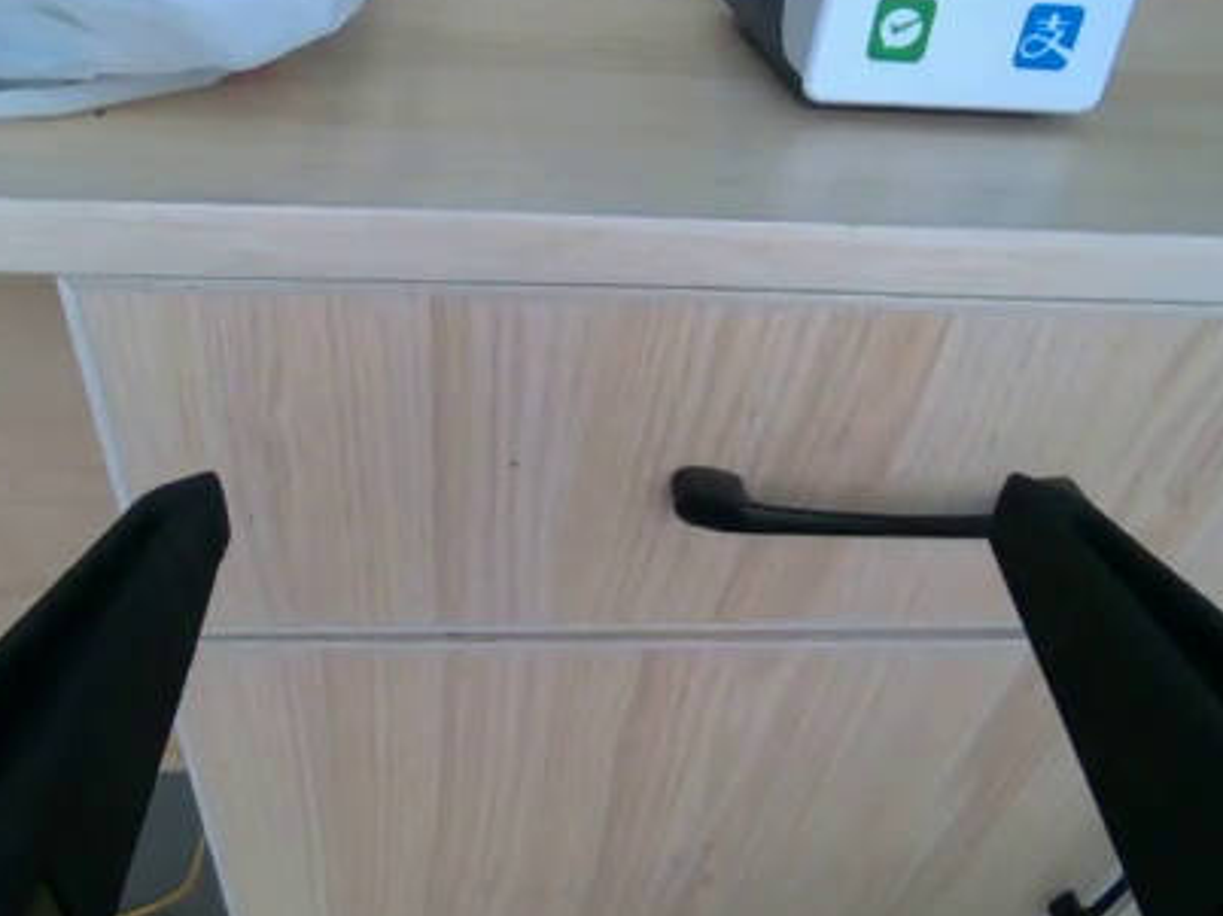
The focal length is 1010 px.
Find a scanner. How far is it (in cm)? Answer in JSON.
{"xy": [944, 34], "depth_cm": 28.4}
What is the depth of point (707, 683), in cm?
35.6
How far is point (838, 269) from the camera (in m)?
0.245
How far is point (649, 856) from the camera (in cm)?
43.8
